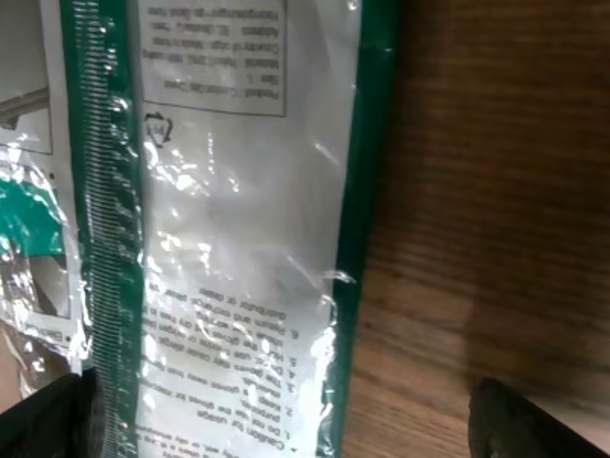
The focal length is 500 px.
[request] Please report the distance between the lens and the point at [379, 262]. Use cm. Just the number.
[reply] 10.7
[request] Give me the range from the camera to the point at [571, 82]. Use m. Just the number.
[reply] 0.083
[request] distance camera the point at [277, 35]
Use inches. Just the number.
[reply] 3.5
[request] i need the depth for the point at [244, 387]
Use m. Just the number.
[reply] 0.118
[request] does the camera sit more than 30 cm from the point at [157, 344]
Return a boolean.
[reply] false
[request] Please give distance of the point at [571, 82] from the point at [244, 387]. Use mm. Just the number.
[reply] 92
